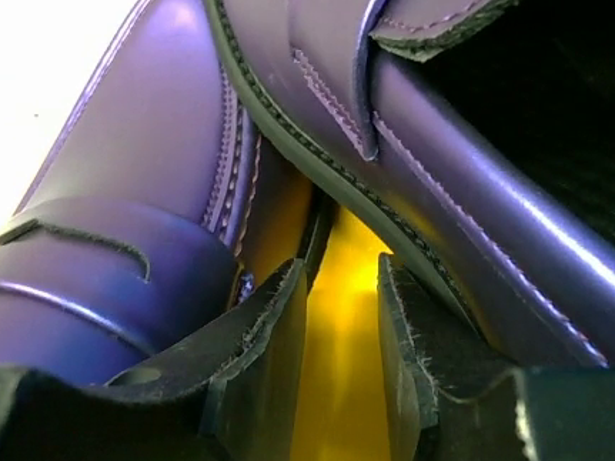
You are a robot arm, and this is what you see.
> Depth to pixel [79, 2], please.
48.9 centimetres.
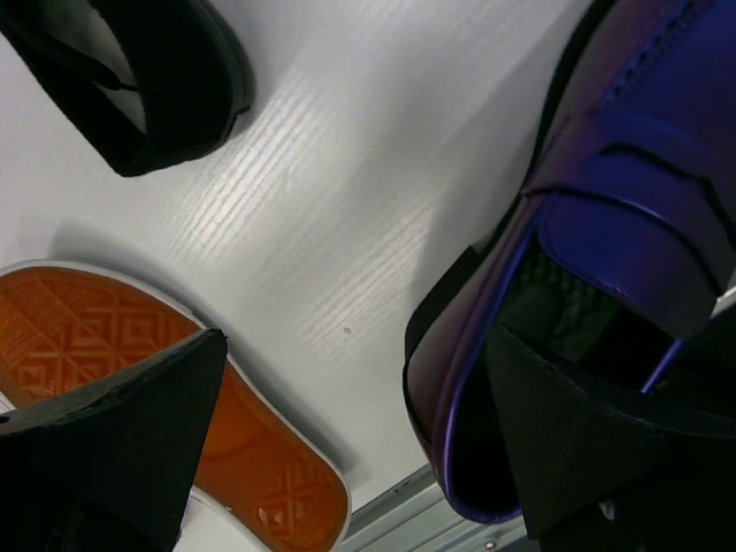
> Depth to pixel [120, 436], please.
8.7 centimetres.
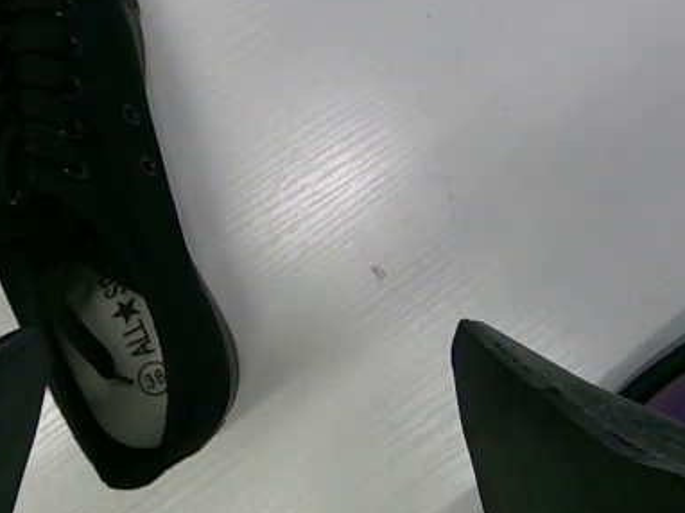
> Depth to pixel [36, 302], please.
23.7 centimetres.
